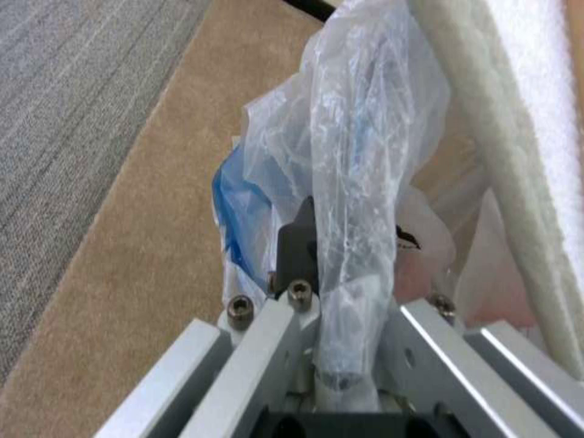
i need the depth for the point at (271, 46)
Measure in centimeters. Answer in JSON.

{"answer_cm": 80.8}

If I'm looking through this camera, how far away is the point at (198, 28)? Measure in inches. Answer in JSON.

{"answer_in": 29.9}

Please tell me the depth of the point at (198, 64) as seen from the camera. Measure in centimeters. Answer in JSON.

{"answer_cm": 71.0}

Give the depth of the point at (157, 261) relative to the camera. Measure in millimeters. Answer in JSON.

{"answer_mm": 476}

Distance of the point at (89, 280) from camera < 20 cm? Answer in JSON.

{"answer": false}

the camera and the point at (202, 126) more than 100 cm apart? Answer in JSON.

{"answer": false}

